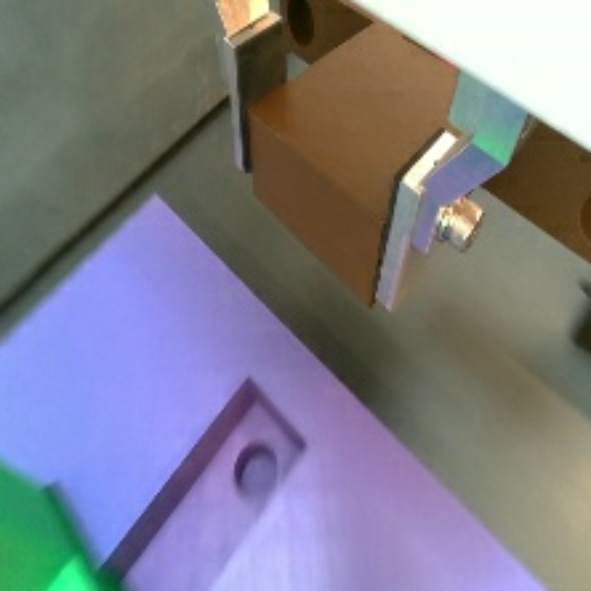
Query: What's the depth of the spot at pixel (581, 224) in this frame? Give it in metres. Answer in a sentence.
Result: Its depth is about 0.165m.
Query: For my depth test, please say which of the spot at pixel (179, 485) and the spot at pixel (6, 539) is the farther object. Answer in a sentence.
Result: The spot at pixel (179, 485) is deeper.
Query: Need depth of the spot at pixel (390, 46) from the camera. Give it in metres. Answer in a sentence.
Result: It's about 0.181m away.
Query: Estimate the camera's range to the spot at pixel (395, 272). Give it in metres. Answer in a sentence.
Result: It's about 0.130m away.
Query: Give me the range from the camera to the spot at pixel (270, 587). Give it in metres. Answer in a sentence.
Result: It's 0.141m away.
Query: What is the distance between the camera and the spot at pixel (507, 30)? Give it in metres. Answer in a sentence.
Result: The camera is 0.062m from the spot at pixel (507, 30).
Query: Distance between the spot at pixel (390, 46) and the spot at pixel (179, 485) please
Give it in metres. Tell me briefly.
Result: About 0.165m.
